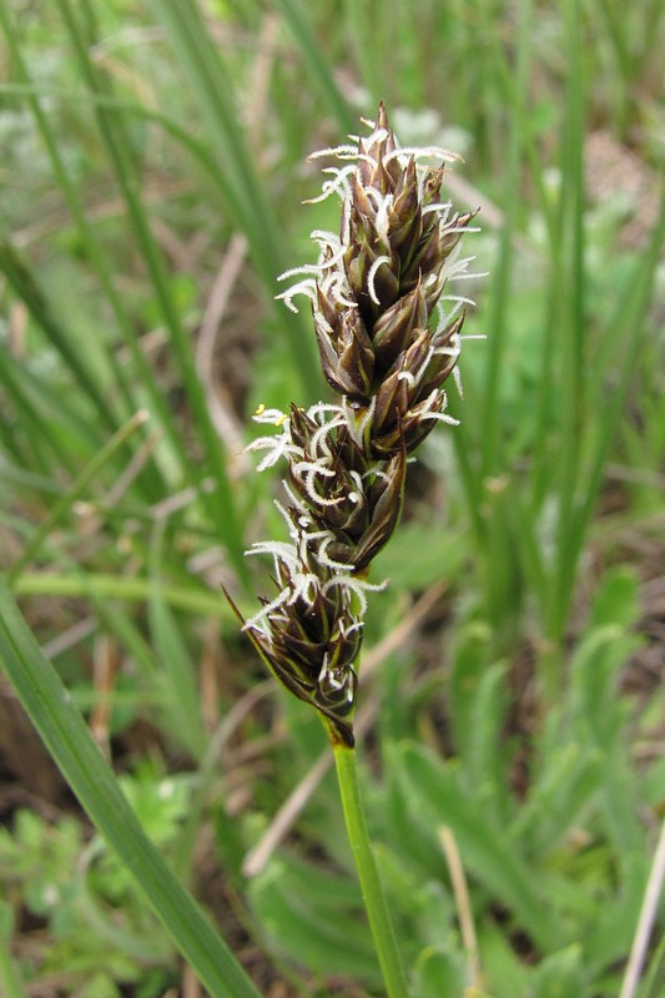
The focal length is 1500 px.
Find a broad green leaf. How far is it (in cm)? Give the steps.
Location: (475, 840)
Opposite edges: (401, 747), (555, 944)
Span in pixels = sqrt((555 - 401)^2 + (944 - 747)^2) = 250 px
Actual span: about 2.0 cm
Distance = focal length * actual span / span in pixels = 1500 * 2.0 / 250 = 12.0 cm
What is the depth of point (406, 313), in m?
0.07
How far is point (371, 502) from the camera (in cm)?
7.1
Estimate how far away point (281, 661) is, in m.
0.07
